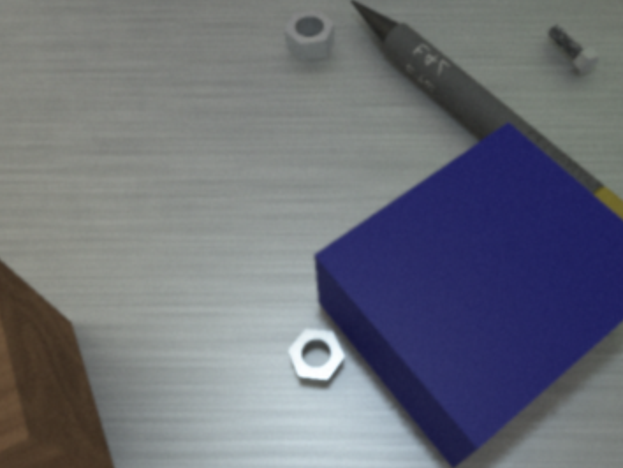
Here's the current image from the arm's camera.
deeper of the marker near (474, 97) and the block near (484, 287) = The marker.
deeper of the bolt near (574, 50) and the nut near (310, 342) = The bolt.
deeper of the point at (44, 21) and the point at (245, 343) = The point at (44, 21).
